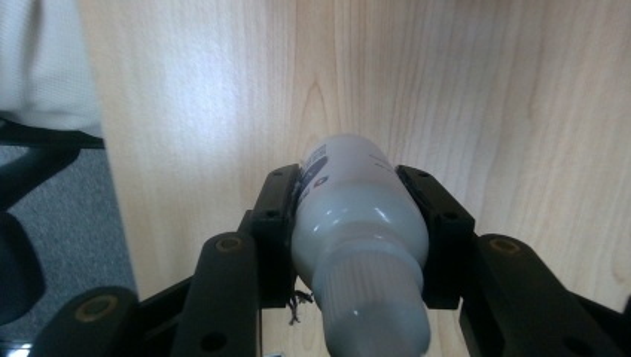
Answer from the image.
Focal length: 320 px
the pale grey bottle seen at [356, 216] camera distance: 3 inches
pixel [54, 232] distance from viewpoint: 35 inches
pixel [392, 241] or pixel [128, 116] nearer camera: pixel [392, 241]
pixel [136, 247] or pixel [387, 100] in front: pixel [387, 100]
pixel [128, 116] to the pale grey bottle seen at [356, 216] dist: 7 inches
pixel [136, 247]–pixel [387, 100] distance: 7 inches
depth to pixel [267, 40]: 7 inches
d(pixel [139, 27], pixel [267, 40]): 3 inches
